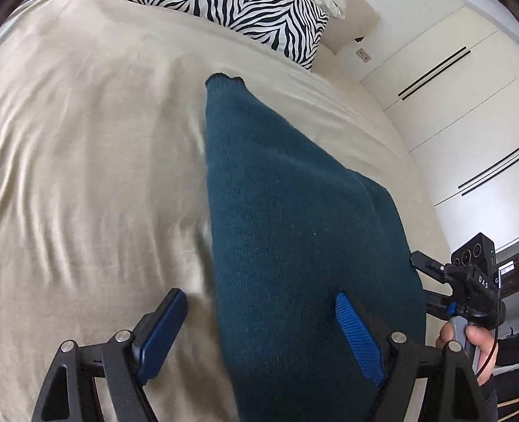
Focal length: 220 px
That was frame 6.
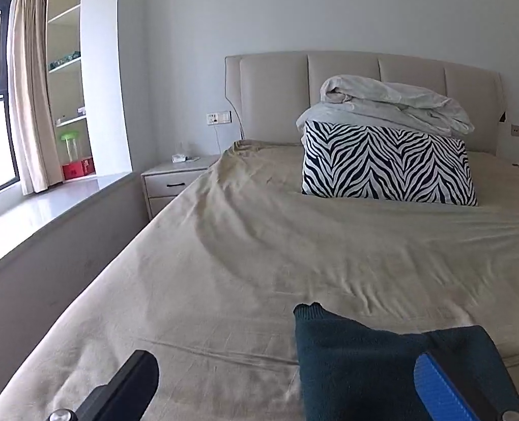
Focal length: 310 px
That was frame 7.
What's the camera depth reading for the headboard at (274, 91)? 2.057 m
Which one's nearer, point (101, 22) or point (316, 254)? Point (316, 254)
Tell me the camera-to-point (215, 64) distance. 2.280 m
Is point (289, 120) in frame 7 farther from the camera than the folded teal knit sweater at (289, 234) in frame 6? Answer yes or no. Yes
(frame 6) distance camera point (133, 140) 0.123 m
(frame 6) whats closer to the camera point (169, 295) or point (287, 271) Point (169, 295)
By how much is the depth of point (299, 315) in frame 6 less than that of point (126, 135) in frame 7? 2.049 m
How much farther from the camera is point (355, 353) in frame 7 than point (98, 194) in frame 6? 0.207 m
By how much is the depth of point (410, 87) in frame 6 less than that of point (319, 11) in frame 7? 0.523 m
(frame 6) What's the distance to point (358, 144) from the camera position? 0.363 m
